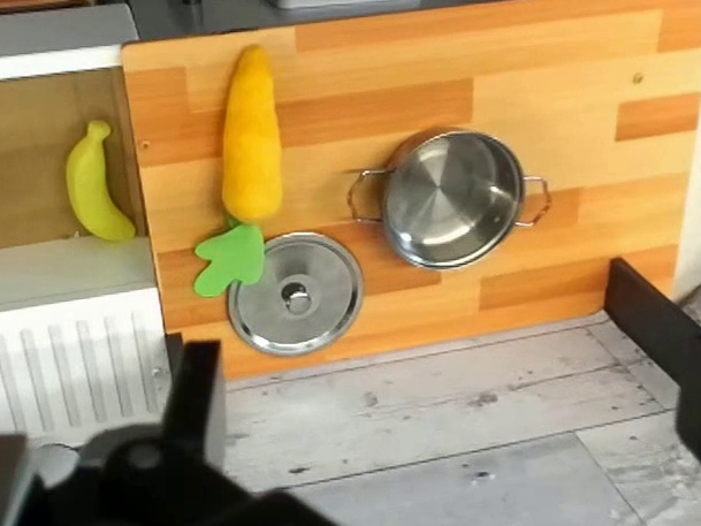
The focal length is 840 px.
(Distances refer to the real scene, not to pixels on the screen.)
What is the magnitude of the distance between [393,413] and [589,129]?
243mm

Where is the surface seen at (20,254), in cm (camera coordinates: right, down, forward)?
(-24.8, -0.6, 62.3)

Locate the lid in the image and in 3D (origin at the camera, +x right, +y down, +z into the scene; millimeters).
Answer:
(313,324), at (-27, 44, 600)

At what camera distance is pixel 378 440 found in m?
0.552

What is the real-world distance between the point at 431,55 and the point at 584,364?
0.243 meters

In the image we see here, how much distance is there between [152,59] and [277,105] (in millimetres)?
83

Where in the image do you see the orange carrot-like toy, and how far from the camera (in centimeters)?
(252,136), 51.2 centimeters

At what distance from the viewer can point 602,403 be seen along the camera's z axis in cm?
57.0

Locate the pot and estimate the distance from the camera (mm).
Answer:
(454, 199), 576 mm

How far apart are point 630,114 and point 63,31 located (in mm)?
393

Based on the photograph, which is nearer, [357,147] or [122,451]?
[122,451]

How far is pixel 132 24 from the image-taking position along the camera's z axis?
558 mm

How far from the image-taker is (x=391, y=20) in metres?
0.535

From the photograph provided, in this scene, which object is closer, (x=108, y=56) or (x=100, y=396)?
(x=108, y=56)

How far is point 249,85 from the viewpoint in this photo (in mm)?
514

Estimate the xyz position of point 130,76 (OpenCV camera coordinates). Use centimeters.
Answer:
(-13.3, -11.3, 50.7)

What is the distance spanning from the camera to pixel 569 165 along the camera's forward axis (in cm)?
61.2

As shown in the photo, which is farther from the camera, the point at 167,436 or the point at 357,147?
the point at 357,147

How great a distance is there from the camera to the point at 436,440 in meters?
0.548

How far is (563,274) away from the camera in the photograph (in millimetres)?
645

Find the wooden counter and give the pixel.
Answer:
(568, 55)
